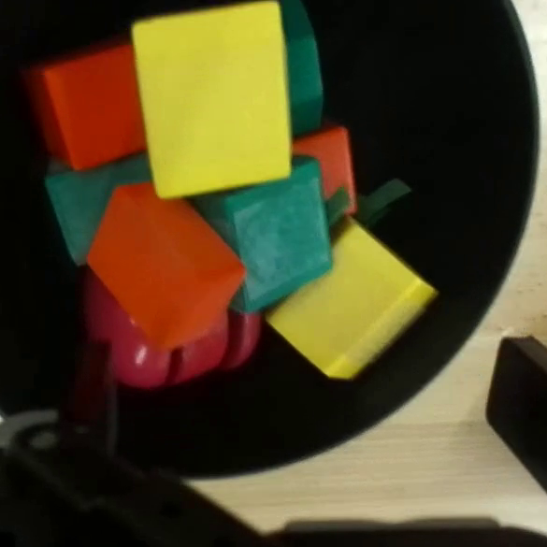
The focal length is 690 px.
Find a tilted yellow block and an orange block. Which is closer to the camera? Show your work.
Tilted yellow block: pixel (348, 298), depth ≈ 20.7 cm
Orange block: pixel (162, 266), depth ≈ 17.4 cm
Comparison: 17.4 < 20.7
Closer to the camera: orange block
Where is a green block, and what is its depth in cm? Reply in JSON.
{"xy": [283, 234], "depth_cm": 18.3}
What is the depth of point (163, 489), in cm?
9.2
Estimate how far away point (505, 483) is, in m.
0.329
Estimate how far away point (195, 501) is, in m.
0.090
